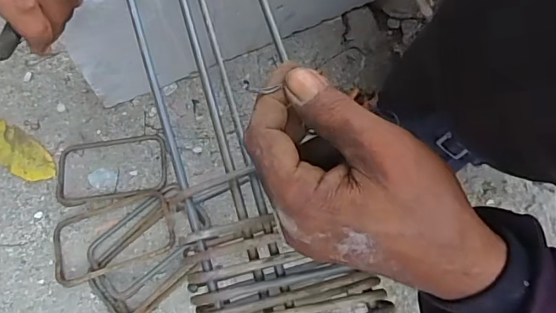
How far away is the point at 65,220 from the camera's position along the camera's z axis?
0.463 meters

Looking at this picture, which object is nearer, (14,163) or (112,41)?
(112,41)

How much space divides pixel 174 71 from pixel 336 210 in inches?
14.31

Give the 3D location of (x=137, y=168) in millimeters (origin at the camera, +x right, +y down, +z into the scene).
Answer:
(-155, 13, 495)

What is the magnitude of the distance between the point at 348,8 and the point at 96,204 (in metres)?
0.378

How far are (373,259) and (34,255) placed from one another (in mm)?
374

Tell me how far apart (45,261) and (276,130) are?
1.132 feet

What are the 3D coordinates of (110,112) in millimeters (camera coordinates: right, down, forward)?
(-195, -51, 515)

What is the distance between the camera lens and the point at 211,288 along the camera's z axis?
281 mm

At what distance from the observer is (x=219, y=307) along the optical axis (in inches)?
10.94

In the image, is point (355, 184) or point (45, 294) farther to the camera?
point (45, 294)

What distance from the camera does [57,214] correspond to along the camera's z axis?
47.0 centimetres

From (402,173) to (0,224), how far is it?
0.430 metres

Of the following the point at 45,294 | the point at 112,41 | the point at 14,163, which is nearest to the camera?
the point at 112,41

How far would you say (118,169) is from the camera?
0.493 m

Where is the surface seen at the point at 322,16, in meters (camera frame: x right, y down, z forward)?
(0.054, -0.173, 0.569)

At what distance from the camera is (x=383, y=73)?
1.935 feet

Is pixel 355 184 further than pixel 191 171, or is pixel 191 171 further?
pixel 191 171

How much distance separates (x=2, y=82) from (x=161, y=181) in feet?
0.779

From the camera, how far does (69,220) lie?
18.25 inches

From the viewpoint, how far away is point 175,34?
0.468 m

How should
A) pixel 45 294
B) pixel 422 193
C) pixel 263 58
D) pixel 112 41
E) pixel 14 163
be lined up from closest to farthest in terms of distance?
pixel 422 193 < pixel 112 41 < pixel 45 294 < pixel 14 163 < pixel 263 58

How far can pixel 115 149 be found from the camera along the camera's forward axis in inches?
19.72
